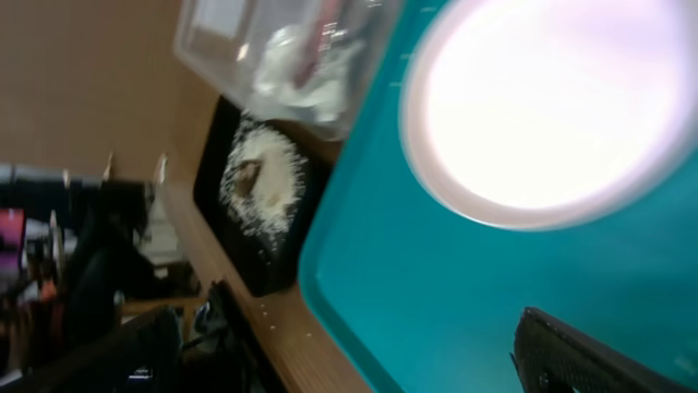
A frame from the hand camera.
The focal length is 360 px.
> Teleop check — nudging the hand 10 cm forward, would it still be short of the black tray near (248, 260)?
yes
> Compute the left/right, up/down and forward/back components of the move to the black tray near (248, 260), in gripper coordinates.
left by 13.7 cm, then down by 21.2 cm, then forward by 33.2 cm
